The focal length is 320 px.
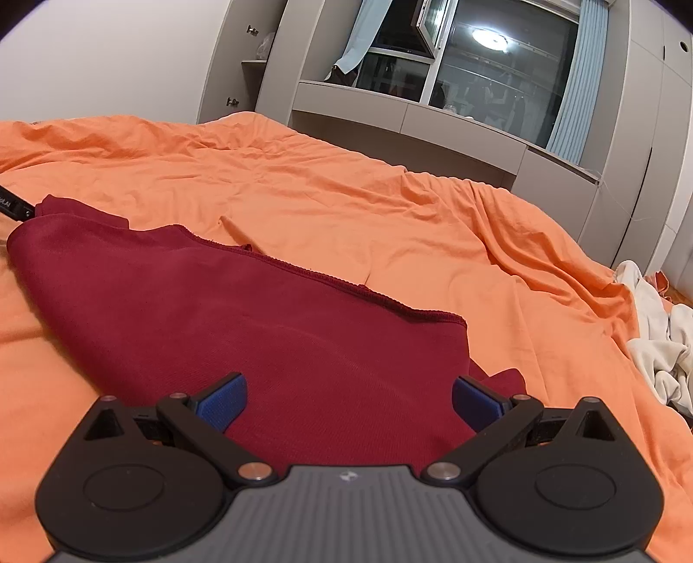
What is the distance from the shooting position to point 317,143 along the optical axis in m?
1.111

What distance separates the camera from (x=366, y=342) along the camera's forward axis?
10.62 inches

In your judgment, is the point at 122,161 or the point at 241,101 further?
the point at 241,101

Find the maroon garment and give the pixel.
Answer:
(260, 325)

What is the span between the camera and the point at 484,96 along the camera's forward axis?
1958 mm

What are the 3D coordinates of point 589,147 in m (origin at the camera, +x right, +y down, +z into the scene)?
(1.497, -0.956, 1.417)

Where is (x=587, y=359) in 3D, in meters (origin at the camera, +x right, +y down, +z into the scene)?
(0.296, 0.073, 0.316)

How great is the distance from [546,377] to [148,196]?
2.134 ft

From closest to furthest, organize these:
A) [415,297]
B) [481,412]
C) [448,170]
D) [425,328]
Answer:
[481,412] < [425,328] < [415,297] < [448,170]

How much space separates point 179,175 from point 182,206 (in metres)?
0.218

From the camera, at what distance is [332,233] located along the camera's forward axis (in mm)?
529

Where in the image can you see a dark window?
[498, 74]

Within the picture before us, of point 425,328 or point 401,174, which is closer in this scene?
point 425,328

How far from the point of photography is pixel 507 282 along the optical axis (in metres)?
0.494

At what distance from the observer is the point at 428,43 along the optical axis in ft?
5.107

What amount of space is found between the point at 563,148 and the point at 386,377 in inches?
85.81

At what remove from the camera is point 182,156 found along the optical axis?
762 millimetres

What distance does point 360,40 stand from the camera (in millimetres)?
1643

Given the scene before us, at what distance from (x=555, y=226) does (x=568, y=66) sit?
7.317ft
